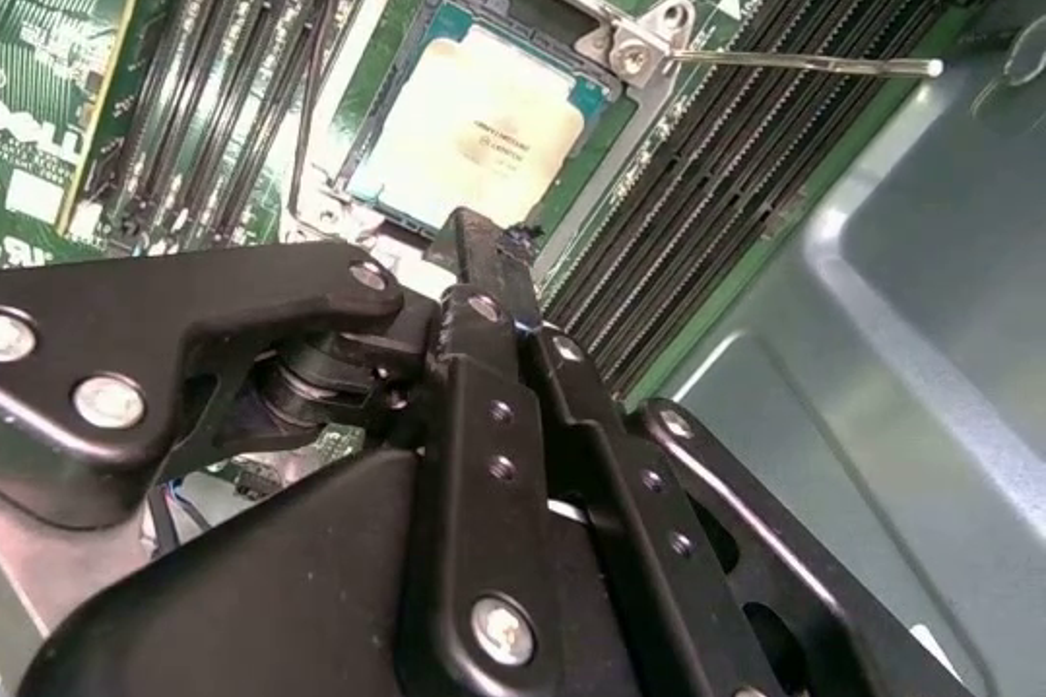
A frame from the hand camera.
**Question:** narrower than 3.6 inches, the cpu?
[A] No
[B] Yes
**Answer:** [B] Yes

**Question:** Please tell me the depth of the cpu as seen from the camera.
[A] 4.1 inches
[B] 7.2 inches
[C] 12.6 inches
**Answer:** [B] 7.2 inches

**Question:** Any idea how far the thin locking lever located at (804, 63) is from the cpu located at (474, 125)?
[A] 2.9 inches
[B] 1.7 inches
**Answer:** [A] 2.9 inches

